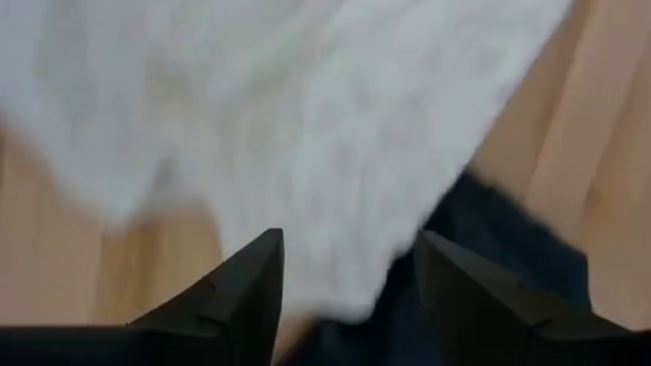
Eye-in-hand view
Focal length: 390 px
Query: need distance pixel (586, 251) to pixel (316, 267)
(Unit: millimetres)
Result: 187 millimetres
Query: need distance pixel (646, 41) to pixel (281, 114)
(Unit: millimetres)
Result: 223 millimetres
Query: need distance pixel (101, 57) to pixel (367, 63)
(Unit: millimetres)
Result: 121 millimetres
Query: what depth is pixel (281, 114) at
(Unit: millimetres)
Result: 191 millimetres
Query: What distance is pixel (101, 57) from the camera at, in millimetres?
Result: 166 millimetres
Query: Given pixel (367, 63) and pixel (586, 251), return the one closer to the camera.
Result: Pixel (367, 63)
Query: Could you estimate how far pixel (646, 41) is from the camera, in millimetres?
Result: 231 millimetres
